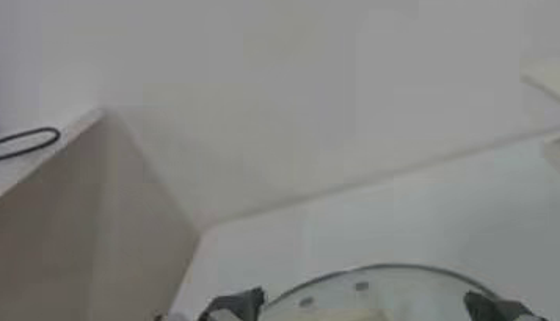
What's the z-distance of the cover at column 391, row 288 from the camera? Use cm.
46.1 centimeters

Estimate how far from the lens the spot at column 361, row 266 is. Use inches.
20.2 inches

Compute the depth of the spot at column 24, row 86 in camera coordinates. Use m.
0.680 meters

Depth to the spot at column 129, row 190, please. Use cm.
72.0 centimeters

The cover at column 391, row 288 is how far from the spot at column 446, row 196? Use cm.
16.2 centimeters

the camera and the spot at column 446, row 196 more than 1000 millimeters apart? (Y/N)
N

